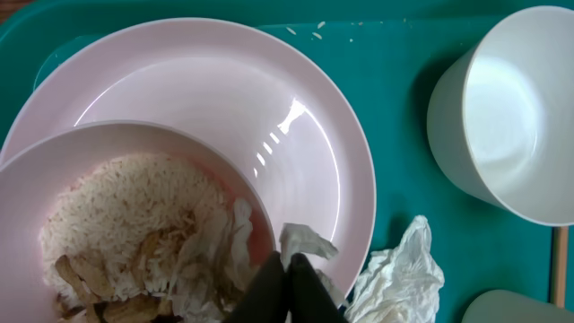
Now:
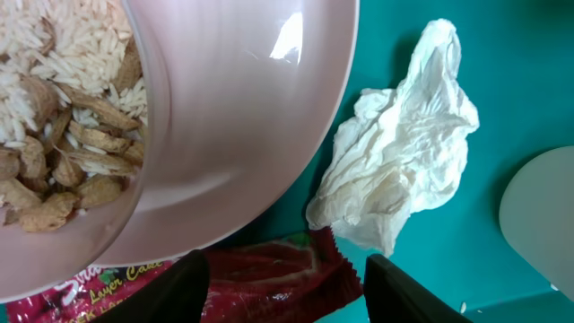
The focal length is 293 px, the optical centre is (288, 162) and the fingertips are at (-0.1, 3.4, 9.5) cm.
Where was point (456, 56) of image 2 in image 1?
[428, 237]
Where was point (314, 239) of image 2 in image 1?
out of view
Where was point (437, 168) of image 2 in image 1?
[420, 308]
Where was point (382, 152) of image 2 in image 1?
[383, 293]
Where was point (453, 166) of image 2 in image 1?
[431, 309]
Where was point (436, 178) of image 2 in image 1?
[420, 315]
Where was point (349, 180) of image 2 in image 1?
[363, 315]
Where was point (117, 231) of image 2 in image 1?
out of view
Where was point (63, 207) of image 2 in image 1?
out of view
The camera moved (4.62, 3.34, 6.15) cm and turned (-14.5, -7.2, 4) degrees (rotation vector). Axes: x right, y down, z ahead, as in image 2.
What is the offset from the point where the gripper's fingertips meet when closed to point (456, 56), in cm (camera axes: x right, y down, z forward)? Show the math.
Same point in image 1: (428, 237)
Lens distortion: small
With the camera's turn undone = (428, 237) rotated by (14.5, 7.2, -4) degrees = (474, 152)
Shift in y = 152 - 56 = 96 px
Pixels from centre = 152 - 162 = -10 px
Depth = (focal length * move down - pixels from centre * move ahead) / shift = (293 * 3.34 - (-10) * 6.15) / 96 = (978.62 - (-61.5)) / 96 = 1040.12 / 96 = 10.8 cm
Right of the camera = (x - centre x) * depth / focal length = (456 - 288) * 10.8 / 293 = 6.2 cm
Down from the camera = (y - centre y) * depth / focal length = (56 - 162) * 10.8 / 293 = -3.9 cm
From the fingertips = (right, down, depth) - fingertips = (6.2, -3.9, 10.8) - (-0.1, 3.4, 9.5) = (6.3, -7.3, 1.3) cm
Between the fingers? no
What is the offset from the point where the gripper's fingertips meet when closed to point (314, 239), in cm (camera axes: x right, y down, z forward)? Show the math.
Same point in image 1: out of view, so can't triangulate
Estimated depth ≈ 12.3 cm
Right of the camera = (x - centre x) * depth / focal length = (314 - 288) * 12.3 / 293 = 1.1 cm
Down from the camera = (y - centre y) * depth / focal length = (239 - 162) * 12.3 / 293 = 3.2 cm
From the fingertips = (right, down, depth) - fingertips = (1.1, 3.2, 12.3) - (-0.1, 3.4, 9.5) = (1.2, -0.2, 2.8) cm
Between the fingers? no
